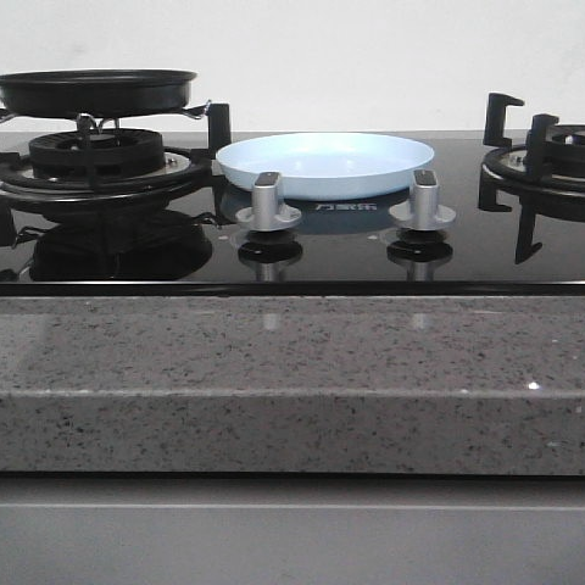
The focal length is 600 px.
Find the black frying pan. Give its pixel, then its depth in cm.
(67, 93), 44.2 cm
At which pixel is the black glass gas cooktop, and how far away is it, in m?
(429, 238), 0.362 m
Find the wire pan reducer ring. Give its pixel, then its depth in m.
(5, 116), 0.504 m
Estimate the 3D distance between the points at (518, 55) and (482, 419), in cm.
64.5
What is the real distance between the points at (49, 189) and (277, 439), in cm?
32.1
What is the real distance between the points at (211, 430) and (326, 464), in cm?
4.9
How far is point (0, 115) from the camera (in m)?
0.51
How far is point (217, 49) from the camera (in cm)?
75.7
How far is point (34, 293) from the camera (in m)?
0.32
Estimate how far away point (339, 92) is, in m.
0.77
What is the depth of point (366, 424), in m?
0.24
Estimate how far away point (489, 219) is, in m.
0.82
